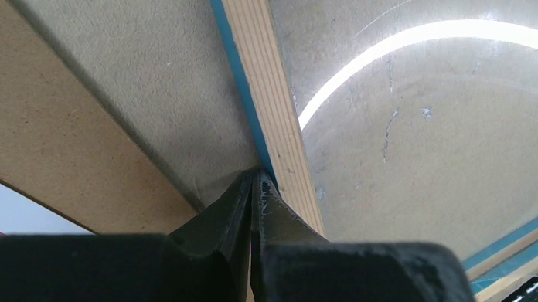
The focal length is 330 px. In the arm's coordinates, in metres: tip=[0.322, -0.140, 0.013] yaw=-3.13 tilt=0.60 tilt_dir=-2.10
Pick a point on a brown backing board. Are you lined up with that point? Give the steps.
Brown backing board: at (26, 126)
Spot straight below the gripper: (253, 173)
Offset right in the image: about -0.080 m
Offset up in the image: about 0.034 m
Image right, in the arm's axes = (cos(yaw), sin(yaw)) = (cos(-3.13), sin(-3.13)) = (-1.000, -0.012)
Image up, in the arm's axes = (-sin(yaw), cos(yaw)) = (0.012, -1.000)
Move = offset right * image right + offset up * image up = -0.080 * (-1.000, -0.012) + 0.034 * (0.012, -1.000) = (0.080, -0.033) m
Goal = tip + move = (0.322, -0.140) + (0.080, -0.033) = (0.402, -0.173) m
Length of the move = sqrt(0.080^2 + (-0.033)^2) = 0.087 m
Lined up (within 0.02 m)? 0.087 >= 0.02, so no
